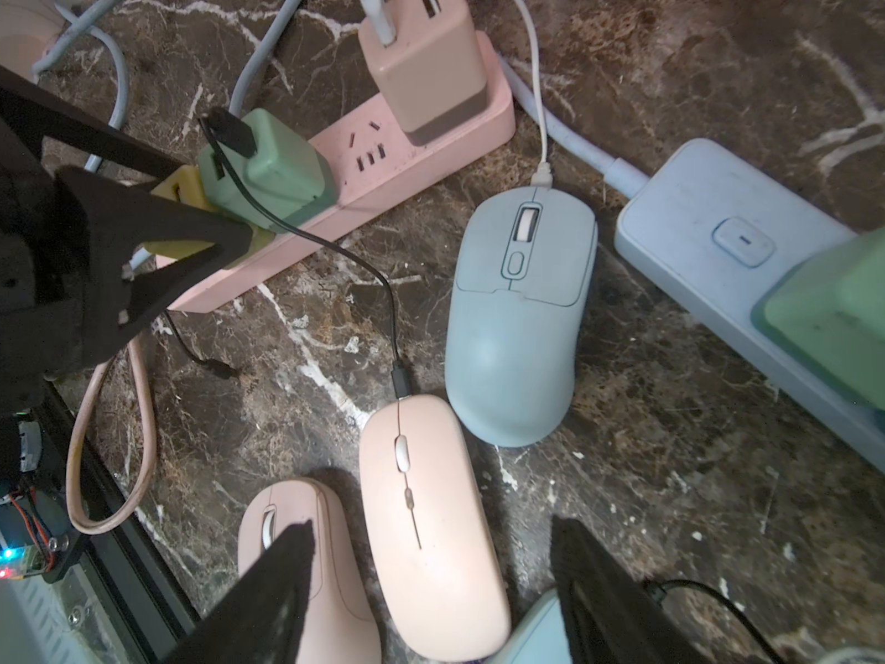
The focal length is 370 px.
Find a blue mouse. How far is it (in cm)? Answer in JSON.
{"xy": [522, 322], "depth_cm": 14.8}
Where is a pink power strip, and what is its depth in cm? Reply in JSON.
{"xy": [421, 155], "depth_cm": 18.0}
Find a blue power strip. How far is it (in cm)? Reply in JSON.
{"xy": [708, 242], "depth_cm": 13.5}
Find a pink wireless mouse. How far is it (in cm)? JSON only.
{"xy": [433, 517], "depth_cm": 16.3}
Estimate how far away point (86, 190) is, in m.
0.11
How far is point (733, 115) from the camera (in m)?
0.16
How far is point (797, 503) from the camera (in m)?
0.14
